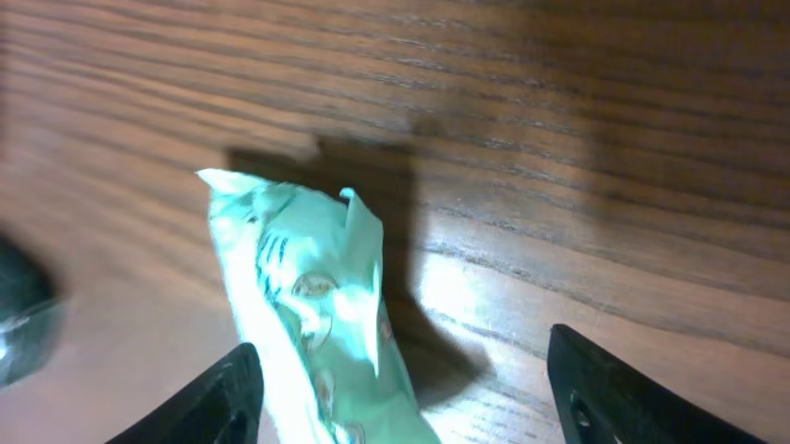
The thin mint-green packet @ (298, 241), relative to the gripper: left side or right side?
left
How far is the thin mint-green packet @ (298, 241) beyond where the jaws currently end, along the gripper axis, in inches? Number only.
1.1
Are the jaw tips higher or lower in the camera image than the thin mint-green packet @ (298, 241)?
lower
